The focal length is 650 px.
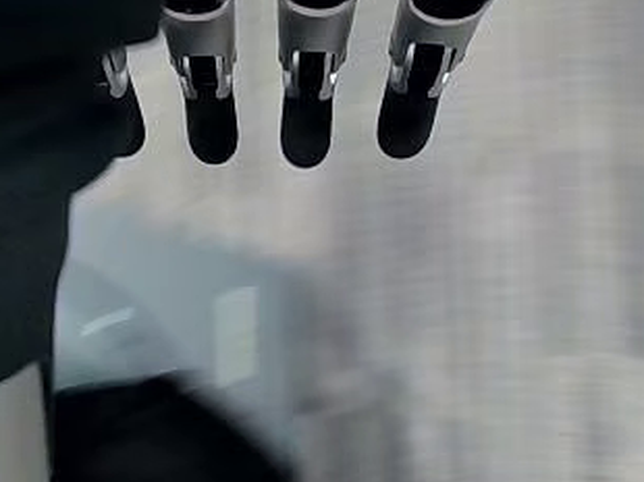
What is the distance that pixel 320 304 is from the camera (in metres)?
0.755

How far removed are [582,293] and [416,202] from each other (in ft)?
0.620

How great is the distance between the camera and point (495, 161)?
0.691 meters

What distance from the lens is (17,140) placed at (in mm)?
61

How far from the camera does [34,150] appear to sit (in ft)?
0.207

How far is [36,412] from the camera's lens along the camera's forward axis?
8.0 cm

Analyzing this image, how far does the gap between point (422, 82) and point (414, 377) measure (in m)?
0.561

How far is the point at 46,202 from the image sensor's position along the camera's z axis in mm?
68

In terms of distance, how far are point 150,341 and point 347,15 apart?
16.43 inches

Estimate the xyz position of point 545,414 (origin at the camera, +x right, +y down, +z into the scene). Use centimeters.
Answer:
(20.8, 16.4, 62.5)

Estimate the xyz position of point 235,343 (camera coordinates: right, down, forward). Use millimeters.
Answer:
(-84, 99, 623)

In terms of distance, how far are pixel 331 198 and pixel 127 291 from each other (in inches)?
12.79

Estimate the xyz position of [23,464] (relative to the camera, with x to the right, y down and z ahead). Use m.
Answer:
(-0.039, 0.029, 0.080)

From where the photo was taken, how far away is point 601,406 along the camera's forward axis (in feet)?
1.993

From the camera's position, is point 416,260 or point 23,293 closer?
point 23,293

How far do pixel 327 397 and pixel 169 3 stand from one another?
0.640 metres

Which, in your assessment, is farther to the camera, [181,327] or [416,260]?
[416,260]

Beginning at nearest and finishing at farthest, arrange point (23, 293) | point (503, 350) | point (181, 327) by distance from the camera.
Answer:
point (23, 293) < point (181, 327) < point (503, 350)

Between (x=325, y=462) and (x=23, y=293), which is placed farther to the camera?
(x=325, y=462)

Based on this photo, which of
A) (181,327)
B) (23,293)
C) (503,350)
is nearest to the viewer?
(23,293)

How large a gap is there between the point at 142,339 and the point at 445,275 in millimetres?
328

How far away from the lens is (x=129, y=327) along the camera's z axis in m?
0.503

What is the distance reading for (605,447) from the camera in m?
0.600
